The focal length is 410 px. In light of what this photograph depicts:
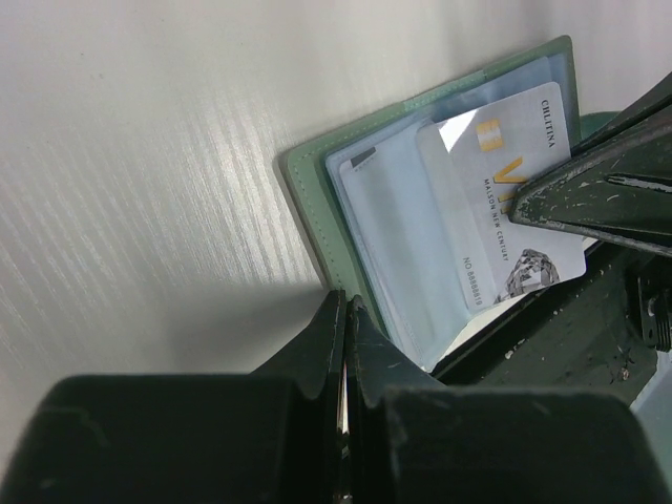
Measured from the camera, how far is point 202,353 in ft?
0.42

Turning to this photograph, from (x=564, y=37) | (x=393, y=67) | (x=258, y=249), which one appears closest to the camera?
(x=258, y=249)

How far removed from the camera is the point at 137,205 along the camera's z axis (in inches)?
4.46

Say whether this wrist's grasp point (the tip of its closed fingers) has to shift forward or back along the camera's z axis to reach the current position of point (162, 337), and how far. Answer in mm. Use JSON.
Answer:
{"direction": "back", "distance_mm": 29}

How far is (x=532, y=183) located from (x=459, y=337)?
77 mm

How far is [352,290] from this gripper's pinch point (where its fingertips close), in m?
0.006

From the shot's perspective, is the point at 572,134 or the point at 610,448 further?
the point at 572,134

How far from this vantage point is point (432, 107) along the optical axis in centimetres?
16.0

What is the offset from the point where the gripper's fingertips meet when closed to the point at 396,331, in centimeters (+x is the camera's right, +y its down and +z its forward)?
(2.0, 1.1, 0.9)

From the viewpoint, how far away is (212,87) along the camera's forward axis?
0.397 ft

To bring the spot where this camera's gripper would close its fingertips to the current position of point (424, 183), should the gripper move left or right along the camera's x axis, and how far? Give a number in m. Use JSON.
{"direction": "right", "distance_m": 0.031}

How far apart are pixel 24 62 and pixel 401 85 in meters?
0.12

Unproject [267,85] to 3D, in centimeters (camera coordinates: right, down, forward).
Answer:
(-2.4, -5.3, 13.0)

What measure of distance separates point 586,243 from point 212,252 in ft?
0.75

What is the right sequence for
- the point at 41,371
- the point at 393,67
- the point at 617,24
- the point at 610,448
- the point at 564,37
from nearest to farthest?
the point at 610,448 → the point at 41,371 → the point at 393,67 → the point at 564,37 → the point at 617,24

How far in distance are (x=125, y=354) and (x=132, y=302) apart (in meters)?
0.01

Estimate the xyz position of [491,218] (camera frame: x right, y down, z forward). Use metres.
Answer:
(0.062, -0.014, 0.169)

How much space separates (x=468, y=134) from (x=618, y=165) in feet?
0.18

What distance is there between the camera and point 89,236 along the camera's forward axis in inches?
4.24

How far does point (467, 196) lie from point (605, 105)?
0.15 m

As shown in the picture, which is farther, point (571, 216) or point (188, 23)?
point (571, 216)

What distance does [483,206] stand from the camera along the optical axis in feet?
0.55

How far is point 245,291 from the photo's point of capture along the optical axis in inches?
5.24

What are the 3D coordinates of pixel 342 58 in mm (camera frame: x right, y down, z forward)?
(1, -69, 144)

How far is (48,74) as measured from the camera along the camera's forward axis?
9.9 cm

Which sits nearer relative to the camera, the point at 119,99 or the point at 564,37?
the point at 119,99

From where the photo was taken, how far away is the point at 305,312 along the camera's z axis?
146 mm
